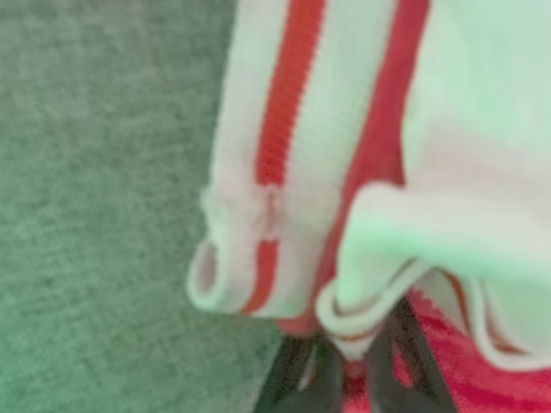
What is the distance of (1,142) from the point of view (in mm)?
67

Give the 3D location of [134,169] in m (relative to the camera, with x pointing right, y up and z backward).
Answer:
(-0.014, 0.004, -0.069)

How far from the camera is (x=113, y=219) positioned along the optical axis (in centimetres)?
7.1

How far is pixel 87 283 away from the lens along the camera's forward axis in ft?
0.24

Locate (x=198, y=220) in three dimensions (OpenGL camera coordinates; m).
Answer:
(-0.008, -0.002, -0.073)

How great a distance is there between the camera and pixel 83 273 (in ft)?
0.24

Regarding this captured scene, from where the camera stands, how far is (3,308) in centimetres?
7.4

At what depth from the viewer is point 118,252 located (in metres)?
0.07

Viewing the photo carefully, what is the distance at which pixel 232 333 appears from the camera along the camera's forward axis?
0.08 m

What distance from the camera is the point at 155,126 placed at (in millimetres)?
68

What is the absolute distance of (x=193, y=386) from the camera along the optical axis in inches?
3.18
